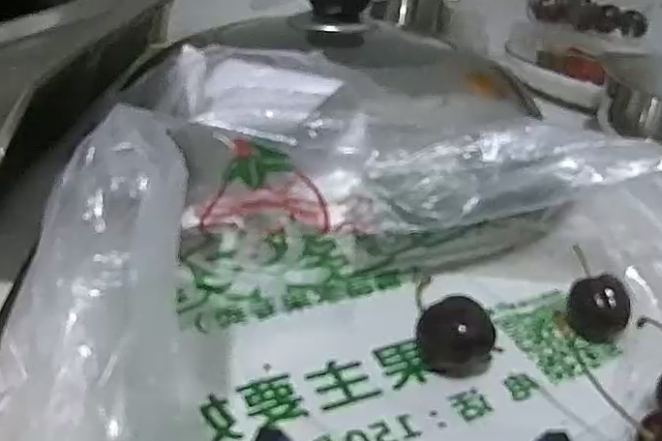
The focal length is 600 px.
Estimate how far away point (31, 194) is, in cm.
28.2
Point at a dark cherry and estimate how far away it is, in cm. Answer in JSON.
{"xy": [457, 334], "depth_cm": 20.4}
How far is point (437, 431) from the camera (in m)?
0.190
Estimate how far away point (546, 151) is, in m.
0.226
